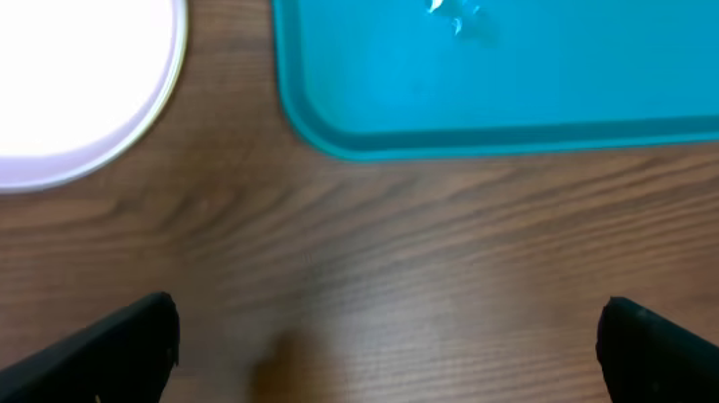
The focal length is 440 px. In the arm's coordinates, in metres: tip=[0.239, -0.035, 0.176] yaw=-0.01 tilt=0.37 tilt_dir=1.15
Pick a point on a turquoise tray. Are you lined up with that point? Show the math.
Turquoise tray: pixel (504, 35)
Going straight down, the gripper lands at: (341, 180)
Error right in the image ≈ 0.103 m
Error up in the image ≈ 0.092 m
Image right, in the arm's axes = (cos(yaw), sin(yaw)) = (cos(-0.01), sin(-0.01)) = (1.000, -0.010)
Image up, in the arm's axes = (-sin(yaw), cos(yaw)) = (0.010, 1.000)
Move = error right · image right + error up · image up = 0.103 · (1.000, -0.010) + 0.092 · (0.010, 1.000) = (0.104, 0.091) m
Target = tip + move = (0.239, -0.035) + (0.104, 0.091) = (0.343, 0.056) m
Length of the move = √(0.104² + 0.091²) = 0.138 m
Lined up (within 0.02 m)? 0.138 ≥ 0.02, so no
